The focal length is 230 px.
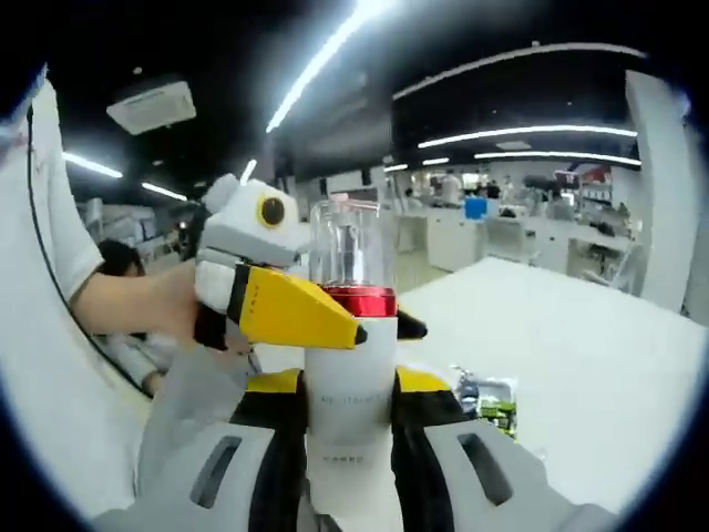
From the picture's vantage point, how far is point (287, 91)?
2.262m

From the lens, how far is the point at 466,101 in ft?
9.393

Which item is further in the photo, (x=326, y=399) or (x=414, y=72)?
(x=414, y=72)

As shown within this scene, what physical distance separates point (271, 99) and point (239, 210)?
323.3 centimetres

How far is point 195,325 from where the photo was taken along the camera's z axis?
165 mm

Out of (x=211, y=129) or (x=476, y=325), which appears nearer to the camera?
(x=476, y=325)

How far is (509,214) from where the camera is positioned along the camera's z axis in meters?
2.065

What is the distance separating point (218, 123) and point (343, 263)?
3.904 meters

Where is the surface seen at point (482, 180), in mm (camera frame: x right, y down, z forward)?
(2955, -1958, 4421)

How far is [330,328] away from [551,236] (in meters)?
2.505

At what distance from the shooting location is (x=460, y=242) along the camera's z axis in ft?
8.635

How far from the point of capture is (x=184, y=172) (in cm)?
369.9

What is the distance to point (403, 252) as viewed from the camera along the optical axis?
3.816 m

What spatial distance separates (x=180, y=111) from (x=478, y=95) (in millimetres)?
4246

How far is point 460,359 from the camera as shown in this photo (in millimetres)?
456

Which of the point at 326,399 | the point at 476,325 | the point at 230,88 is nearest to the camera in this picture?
the point at 326,399

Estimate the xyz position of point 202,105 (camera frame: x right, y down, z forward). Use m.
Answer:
(-1.973, -2.146, 2.094)

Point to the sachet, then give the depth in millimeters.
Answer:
[494, 400], 318 millimeters

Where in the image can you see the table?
(576, 355)
